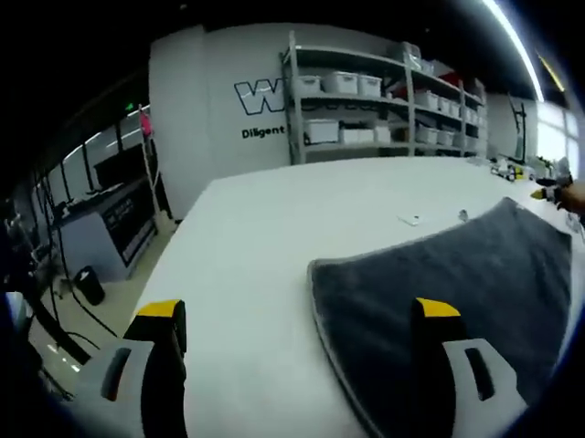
distance from camera to the spot at pixel [372, 269]?
21.3 cm.
Camera distance of the spot at pixel [319, 330]?
15.3 cm.
Next, the distance between the dark grey towel at pixel [457, 275] and the spot at pixel [372, 269].
11.9 cm.
Distance of the dark grey towel at pixel [457, 275] from camera < 40 cm? Write 1 for yes and 0 for no.
1
What's the depth to the spot at pixel [333, 266]?
22.5 cm.
what depth is the spot at pixel [298, 78] at
164.8 cm.
Say whether the spot at pixel [189, 188] sits closer to the lens than the spot at pixel [388, 119] does. Write 1 for yes and 0 for no.
1
